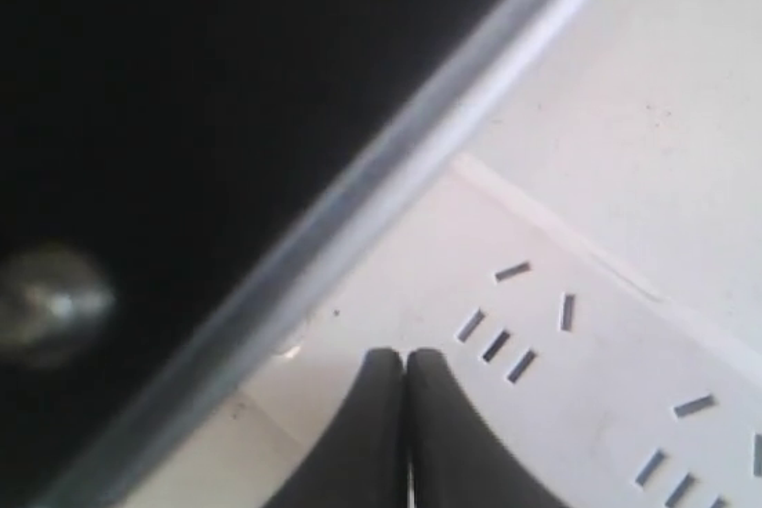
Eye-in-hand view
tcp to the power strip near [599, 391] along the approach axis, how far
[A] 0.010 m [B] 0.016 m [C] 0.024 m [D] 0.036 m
D
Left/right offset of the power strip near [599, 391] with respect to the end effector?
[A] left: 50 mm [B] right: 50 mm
B
